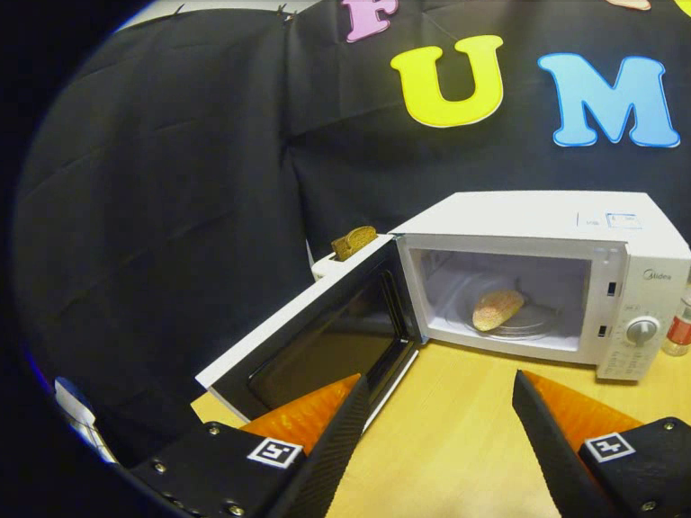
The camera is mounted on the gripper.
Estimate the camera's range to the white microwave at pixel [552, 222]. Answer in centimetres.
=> 29.6 centimetres.
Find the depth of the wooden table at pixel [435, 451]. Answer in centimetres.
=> 28.6 centimetres.
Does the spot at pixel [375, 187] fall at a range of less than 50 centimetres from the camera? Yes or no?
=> No.
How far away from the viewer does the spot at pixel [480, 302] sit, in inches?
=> 17.7 inches.
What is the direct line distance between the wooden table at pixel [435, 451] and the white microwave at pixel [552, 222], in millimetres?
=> 383 millimetres.
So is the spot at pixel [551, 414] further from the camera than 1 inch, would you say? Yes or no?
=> Yes.
